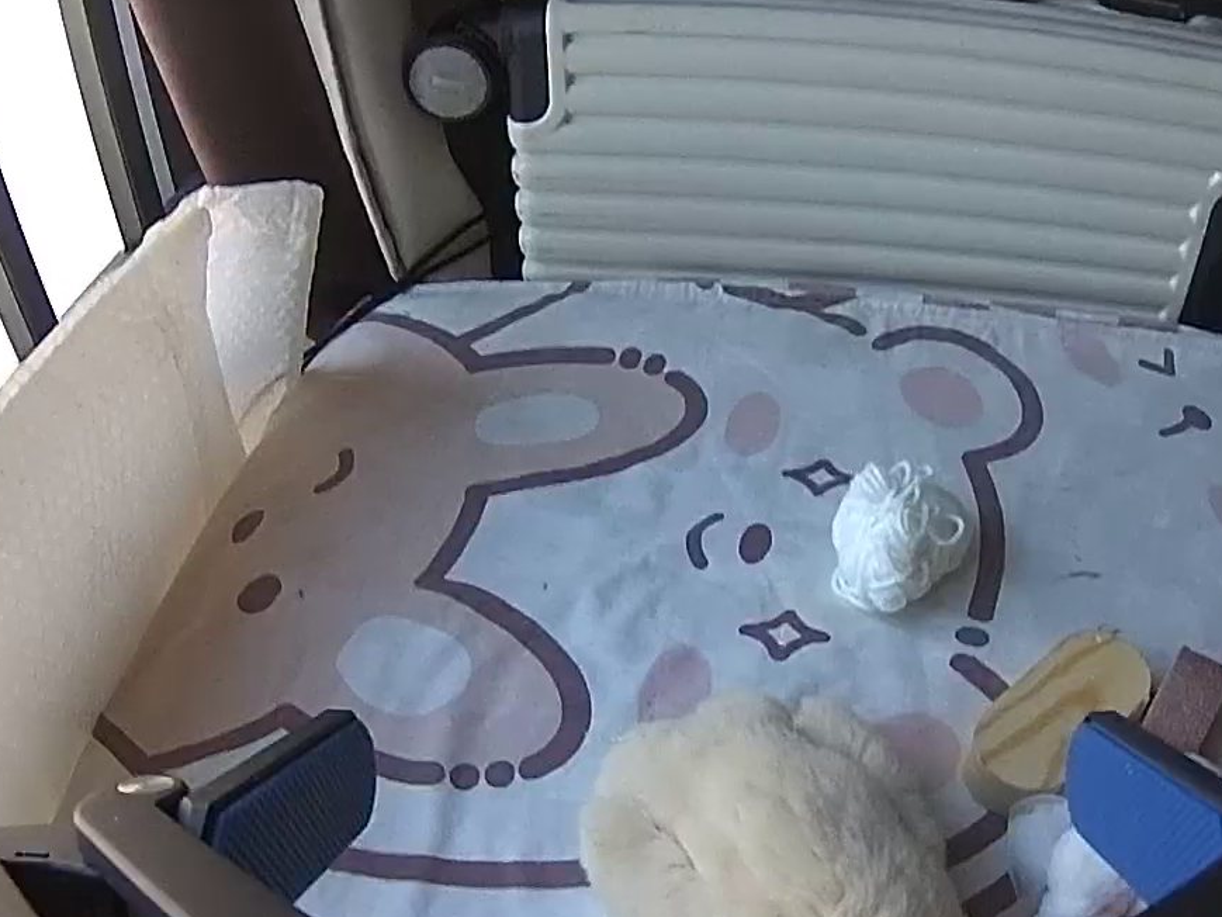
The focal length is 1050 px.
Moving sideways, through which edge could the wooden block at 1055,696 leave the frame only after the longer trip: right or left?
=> Left.
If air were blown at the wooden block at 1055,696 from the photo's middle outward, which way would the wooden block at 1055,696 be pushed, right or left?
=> Right.
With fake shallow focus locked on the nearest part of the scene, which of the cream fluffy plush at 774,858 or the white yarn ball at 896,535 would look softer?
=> The white yarn ball.
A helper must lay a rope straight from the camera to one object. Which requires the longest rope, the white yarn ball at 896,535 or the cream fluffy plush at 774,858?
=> The white yarn ball.
